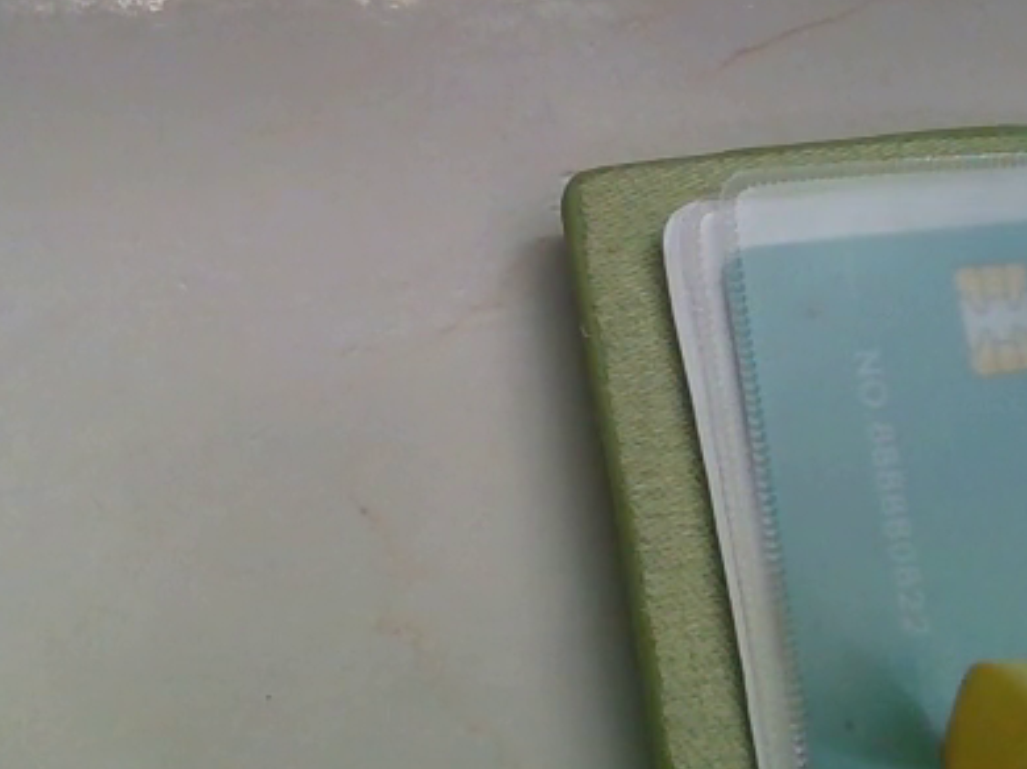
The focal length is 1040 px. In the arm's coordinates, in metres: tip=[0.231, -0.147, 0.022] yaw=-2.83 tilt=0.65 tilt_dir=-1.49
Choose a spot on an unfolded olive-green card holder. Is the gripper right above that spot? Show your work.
Unfolded olive-green card holder: pixel (635, 575)
Going straight down, the gripper lands at: (414, 707)
Offset right in the image ≈ 0.021 m
Offset up in the image ≈ 0.012 m
Image right, in the arm's axes = (cos(yaw), sin(yaw)) = (cos(-2.83), sin(-2.83)) = (-0.952, -0.307)
Image up, in the arm's axes = (-sin(yaw), cos(yaw)) = (0.307, -0.952)
Move = offset right × image right + offset up × image up = 0.021 × (-0.952, -0.307) + 0.012 × (0.307, -0.952) = (-0.016, -0.018) m
Goal = tip + move = (0.231, -0.147) + (-0.016, -0.018) = (0.215, -0.165) m
Length of the move = √((-0.016)² + (-0.018)²) = 0.024 m
Lined up (within 0.02 m)? 0.024 ≥ 0.02, so no
